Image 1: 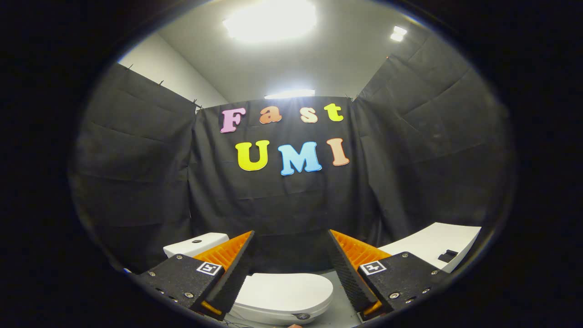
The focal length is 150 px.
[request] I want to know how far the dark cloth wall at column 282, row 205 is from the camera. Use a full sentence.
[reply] The camera is separated from the dark cloth wall at column 282, row 205 by 45.6 inches.
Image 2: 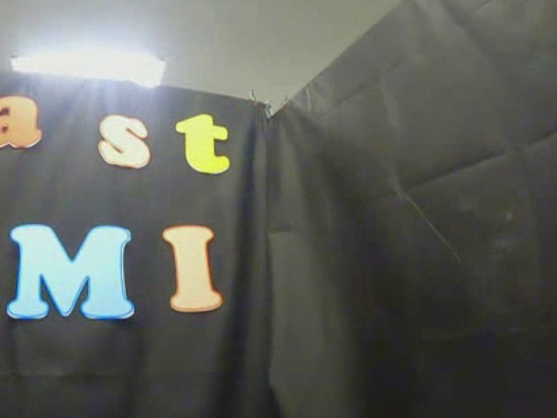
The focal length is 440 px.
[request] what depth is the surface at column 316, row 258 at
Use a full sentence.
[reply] The surface at column 316, row 258 has a depth from the camera of 50.4 inches.
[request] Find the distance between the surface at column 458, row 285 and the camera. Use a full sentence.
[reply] Along the camera's viewing axis, the surface at column 458, row 285 is 33.1 inches out.
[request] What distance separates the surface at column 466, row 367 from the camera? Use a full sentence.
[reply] The distance between the lens and the surface at column 466, row 367 is 29.7 inches.
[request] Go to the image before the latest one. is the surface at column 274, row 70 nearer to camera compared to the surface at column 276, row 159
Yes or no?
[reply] No
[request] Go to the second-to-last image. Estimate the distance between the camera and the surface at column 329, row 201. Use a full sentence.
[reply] The distance between the lens and the surface at column 329, row 201 is 45.8 inches.
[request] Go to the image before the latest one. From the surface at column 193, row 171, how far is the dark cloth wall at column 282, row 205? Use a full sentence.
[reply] The distance from the surface at column 193, row 171 to the dark cloth wall at column 282, row 205 is 36.1 inches.
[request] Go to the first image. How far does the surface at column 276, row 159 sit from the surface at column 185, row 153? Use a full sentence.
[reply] Going straight from the surface at column 185, row 153 to the surface at column 276, row 159 covers 36.3 inches.
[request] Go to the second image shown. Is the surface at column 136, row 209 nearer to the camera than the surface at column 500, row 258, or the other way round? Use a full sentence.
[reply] Between the surface at column 500, row 258 and the surface at column 136, row 209, the one closer to the camera is the surface at column 500, row 258.
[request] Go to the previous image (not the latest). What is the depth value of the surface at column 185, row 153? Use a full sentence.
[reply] The surface at column 185, row 153 lies at roughly 45.6 inches from the camera.
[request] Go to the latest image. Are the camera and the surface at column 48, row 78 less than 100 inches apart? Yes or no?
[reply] Yes
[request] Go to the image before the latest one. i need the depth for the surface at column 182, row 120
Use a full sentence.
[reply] Relative to the camera, the surface at column 182, row 120 sits at a depth of 45.7 inches.
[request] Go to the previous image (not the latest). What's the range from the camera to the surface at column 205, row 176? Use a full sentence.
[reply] From where the picture was taken, the surface at column 205, row 176 is about 46.4 inches away.
